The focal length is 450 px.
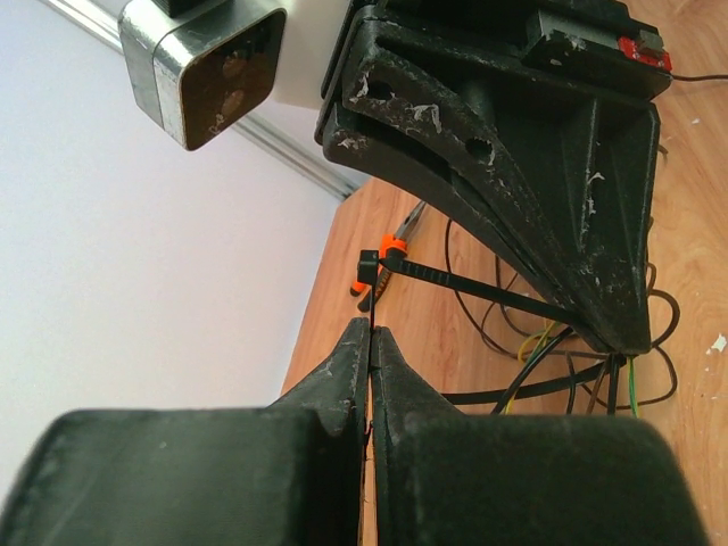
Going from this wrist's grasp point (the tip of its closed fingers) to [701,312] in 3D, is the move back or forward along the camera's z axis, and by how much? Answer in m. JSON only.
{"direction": "forward", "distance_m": 0.084}

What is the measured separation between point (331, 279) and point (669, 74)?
585mm

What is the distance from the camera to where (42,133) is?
596mm

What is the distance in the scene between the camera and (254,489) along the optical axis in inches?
1.22

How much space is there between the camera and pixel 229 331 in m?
0.649

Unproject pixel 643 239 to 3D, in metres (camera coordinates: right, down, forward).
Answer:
(0.087, -0.012, 0.141)

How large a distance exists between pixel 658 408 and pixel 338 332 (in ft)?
1.327

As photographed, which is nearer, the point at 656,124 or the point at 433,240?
the point at 656,124

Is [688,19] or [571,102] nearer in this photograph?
[571,102]

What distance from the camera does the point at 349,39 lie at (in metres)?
0.121

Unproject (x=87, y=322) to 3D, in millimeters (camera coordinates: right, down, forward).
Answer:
(-350, 56, 543)

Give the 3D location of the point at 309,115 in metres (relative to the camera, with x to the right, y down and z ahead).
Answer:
(-0.109, -0.289, 0.792)

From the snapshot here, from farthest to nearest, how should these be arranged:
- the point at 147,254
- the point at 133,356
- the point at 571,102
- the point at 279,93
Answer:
the point at 147,254, the point at 133,356, the point at 279,93, the point at 571,102

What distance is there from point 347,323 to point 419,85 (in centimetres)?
47.4

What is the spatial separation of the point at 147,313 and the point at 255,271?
17.7 cm

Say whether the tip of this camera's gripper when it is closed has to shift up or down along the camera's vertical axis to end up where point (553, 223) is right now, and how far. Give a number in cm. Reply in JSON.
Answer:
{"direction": "up", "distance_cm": 3.5}

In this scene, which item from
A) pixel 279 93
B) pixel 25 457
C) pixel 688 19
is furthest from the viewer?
pixel 25 457

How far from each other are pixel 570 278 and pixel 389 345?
0.059 metres

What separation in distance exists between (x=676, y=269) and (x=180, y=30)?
0.274 meters

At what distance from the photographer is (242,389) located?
24.69 inches

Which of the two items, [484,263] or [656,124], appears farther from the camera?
[484,263]

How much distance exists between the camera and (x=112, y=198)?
0.621 m

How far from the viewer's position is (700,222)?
25.7cm

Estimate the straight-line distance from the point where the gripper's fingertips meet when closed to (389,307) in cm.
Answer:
35.9

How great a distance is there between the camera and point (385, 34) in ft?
0.371

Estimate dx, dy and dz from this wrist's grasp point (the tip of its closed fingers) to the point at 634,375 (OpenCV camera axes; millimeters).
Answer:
(147, 36, 95)

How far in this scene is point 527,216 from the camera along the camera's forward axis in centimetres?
13.0
